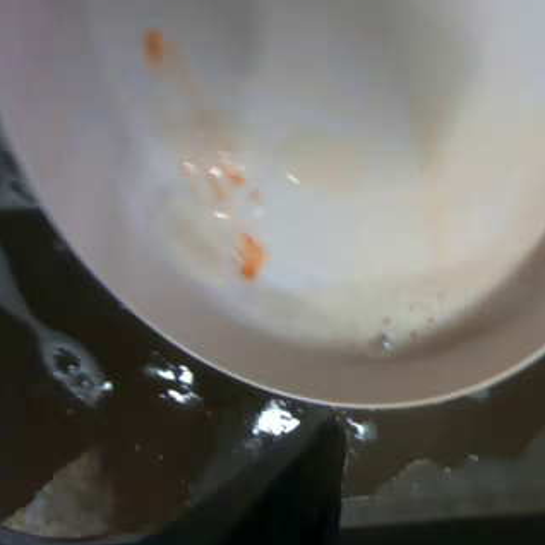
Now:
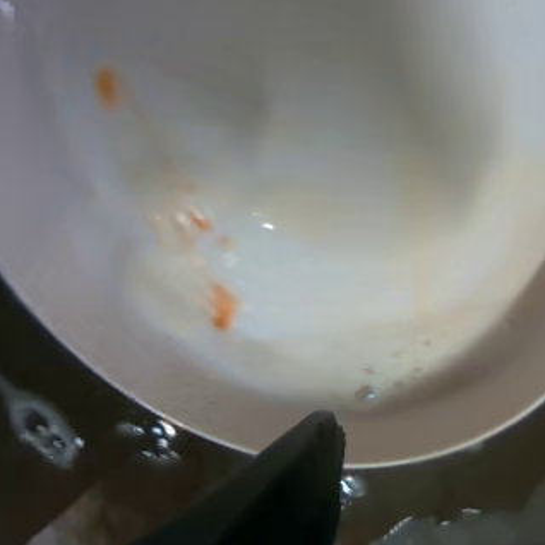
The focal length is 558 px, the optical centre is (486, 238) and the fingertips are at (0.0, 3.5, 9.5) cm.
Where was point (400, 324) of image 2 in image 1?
[415, 277]
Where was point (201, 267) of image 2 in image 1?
[231, 218]
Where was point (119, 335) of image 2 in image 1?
[152, 280]
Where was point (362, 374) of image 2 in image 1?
[379, 324]
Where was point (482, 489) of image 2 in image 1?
[483, 435]
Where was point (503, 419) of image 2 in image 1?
[505, 368]
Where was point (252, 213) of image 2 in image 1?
[279, 167]
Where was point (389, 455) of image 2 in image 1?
[400, 398]
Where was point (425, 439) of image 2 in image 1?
[433, 385]
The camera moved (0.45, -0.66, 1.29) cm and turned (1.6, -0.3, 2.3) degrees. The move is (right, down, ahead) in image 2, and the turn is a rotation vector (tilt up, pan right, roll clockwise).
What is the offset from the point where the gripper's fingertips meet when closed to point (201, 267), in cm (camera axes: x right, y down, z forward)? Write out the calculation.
In image 1: (231, 218)
Lens distortion: small
With the camera's turn undone = (231, 218) rotated by (-1.6, 0.3, -2.3) degrees = (234, 244)
Parallax in x = 234 - 201 = 33 px
Pixels from centre = 234 - 486 = -252 px
Depth = (focal length * move right - pixels from centre * move ahead) / parallax = (558 * 0.45 - (-252) * 1.29) / 33 = (251.1 - (-325.08)) / 33 = 576.18 / 33 = 17.5 cm
Right of the camera = (x - centre x) * depth / focal length = (201 - 486) * 17.5 / 558 = -8.9 cm
Down from the camera = (y - centre y) * depth / focal length = (267 - 238) * 17.5 / 558 = 0.9 cm
From the fingertips = (right, down, depth) - fingertips = (-8.9, 0.9, 17.5) - (0.0, 3.5, 9.5) = (-8.9, -2.6, 8.0) cm
Between the fingers? no
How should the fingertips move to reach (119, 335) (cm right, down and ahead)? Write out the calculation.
In image 1: (152, 280)
Lens distortion: small
With the camera's turn undone = (152, 280) rotated by (-1.6, 0.3, -2.3) degrees = (157, 309)
Parallax in x = 157 - 119 = 38 px
Pixels from centre = 157 - 486 = -329 px
Depth = (focal length * move right - pixels from centre * move ahead) / parallax = (558 * 0.45 - (-329) * 1.29) / 38 = (251.1 - (-424.41)) / 38 = 675.51 / 38 = 17.8 cm
Right of the camera: about -11.9 cm
Down from the camera: about 3.1 cm
From the fingertips = (right, down, depth) - fingertips = (-11.9, 3.1, 17.8) - (0.0, 3.5, 9.5) = (-11.9, -0.4, 8.3) cm
Between the fingers? no
